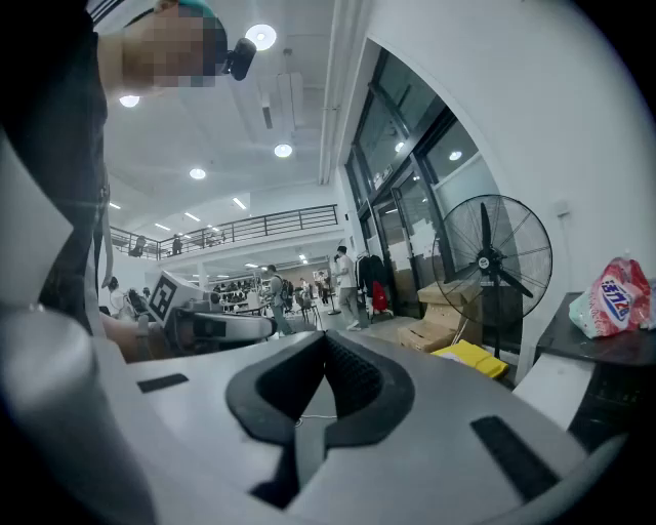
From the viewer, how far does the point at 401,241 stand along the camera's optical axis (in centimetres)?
254.8

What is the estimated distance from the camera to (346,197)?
4.194m

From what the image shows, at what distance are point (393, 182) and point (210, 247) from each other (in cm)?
571.6

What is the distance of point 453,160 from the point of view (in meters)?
1.277

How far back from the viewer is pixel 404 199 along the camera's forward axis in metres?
2.301

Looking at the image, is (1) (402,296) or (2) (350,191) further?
(2) (350,191)

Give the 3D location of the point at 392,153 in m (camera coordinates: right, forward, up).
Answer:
(1.107, 2.278, 1.780)

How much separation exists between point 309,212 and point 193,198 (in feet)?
14.708

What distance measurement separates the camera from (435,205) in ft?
5.282

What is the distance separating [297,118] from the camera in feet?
9.676

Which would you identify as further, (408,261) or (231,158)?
(231,158)

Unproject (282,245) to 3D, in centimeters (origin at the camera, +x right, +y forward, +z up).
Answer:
(-141.1, 468.1, 33.4)

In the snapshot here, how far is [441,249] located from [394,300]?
1.656 m

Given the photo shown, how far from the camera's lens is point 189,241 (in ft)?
15.203

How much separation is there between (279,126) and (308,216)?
269.6cm

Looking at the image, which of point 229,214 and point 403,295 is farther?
point 229,214

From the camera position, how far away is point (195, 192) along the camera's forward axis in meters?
4.264

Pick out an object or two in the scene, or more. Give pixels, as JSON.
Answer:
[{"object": "pink-and-white detergent bag", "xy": [613, 296]}, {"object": "black washing machine", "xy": [601, 349]}, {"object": "black pedestal fan", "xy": [493, 263]}]
